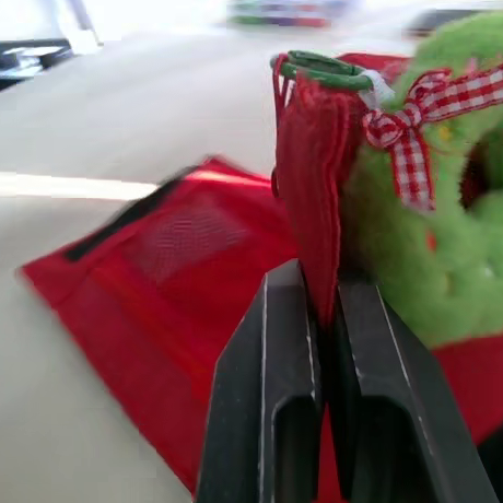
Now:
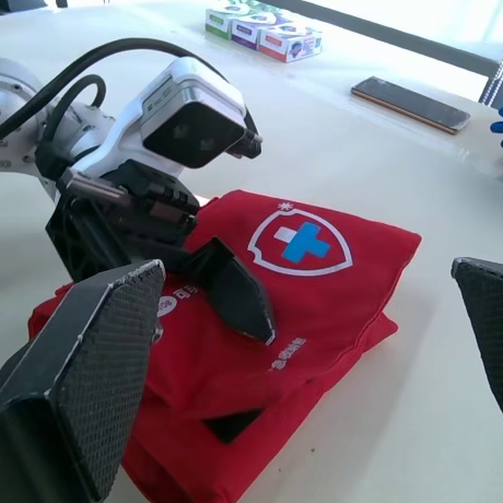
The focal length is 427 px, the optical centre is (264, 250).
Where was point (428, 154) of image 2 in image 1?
out of view
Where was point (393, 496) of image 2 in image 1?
out of view
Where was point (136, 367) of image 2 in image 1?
on the gripper
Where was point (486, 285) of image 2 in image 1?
on the gripper
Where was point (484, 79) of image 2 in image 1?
out of view
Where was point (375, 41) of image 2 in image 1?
out of view
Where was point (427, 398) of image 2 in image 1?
out of view
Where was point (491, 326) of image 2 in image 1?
on the gripper
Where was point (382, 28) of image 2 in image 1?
out of view
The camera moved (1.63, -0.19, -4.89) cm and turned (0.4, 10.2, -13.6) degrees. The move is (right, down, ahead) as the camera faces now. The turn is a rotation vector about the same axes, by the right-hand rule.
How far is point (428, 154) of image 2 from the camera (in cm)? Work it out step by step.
In image 1: out of view, so can't triangulate
Estimated depth ≈ 48.8 cm
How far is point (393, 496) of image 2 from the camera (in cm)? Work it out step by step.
In image 1: out of view, so can't triangulate
Estimated depth ≈ 20.9 cm
